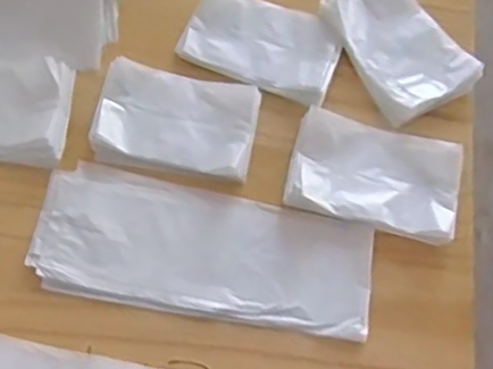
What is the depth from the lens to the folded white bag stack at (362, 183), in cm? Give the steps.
Edge pixels: (291, 154), (457, 197)
True span across the line of sight ≈ 13.9 cm
Span in pixels = sqrt((457 - 291)^2 + (197 - 154)^2) = 171 px
Focal length ≈ 710 px
Depth = focal length * true span / span in pixels = 710 * 13.9 / 171 = 57.7 cm
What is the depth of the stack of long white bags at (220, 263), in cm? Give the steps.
Edge pixels: (37, 219), (369, 285)
True span across the line of sight ≈ 26.7 cm
Span in pixels = sqrt((369 - 37)^2 + (285 - 219)^2) = 338 px
Depth = focal length * true span / span in pixels = 710 * 26.7 / 338 = 56.1 cm
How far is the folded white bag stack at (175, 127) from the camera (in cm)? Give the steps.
Edge pixels: (97, 106), (253, 141)
True span across the line of sight ≈ 13.4 cm
Span in pixels = sqrt((253 - 97)^2 + (141 - 106)^2) = 160 px
Depth = focal length * true span / span in pixels = 710 * 13.4 / 160 = 59.5 cm
